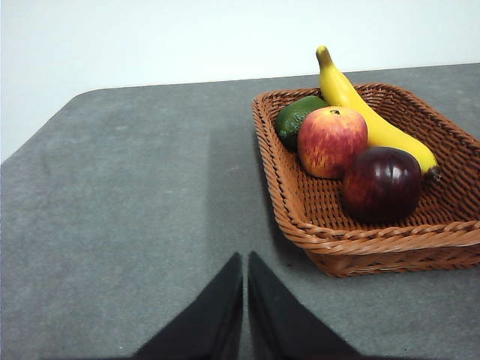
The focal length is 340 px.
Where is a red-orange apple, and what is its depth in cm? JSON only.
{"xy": [331, 142], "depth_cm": 32.3}
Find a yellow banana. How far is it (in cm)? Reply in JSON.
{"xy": [379, 127], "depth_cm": 36.2}
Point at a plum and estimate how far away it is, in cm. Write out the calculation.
Location: (382, 182)
Endpoints: (378, 222), (386, 147)
Size in the image = sqrt((386 - 378)^2 + (222 - 147)^2) = 75 px
Physical size ≈ 6.3 cm
Depth = focal length * physical size / size in the image = 340 * 6.3 / 75 = 28.6 cm
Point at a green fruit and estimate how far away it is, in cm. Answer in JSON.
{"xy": [296, 115], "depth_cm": 38.8}
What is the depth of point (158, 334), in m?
0.074
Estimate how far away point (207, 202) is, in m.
0.352
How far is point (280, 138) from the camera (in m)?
0.396
